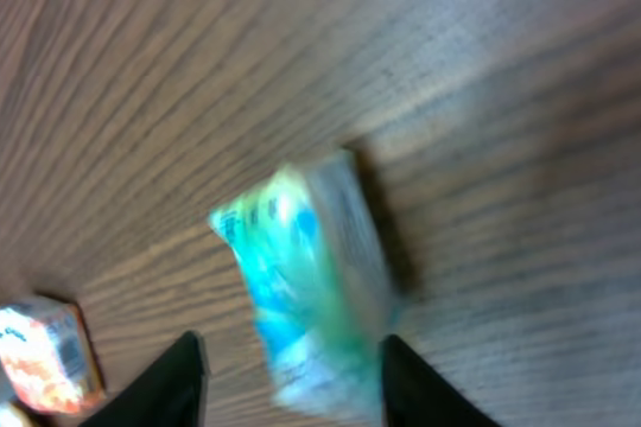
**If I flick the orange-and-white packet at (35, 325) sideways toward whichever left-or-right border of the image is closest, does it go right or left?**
Left

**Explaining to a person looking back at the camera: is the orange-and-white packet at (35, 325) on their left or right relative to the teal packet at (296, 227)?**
Right

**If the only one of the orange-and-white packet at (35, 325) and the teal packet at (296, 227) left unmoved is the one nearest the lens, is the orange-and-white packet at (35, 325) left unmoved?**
No

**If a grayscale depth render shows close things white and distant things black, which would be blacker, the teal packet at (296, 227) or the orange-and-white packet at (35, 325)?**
The orange-and-white packet

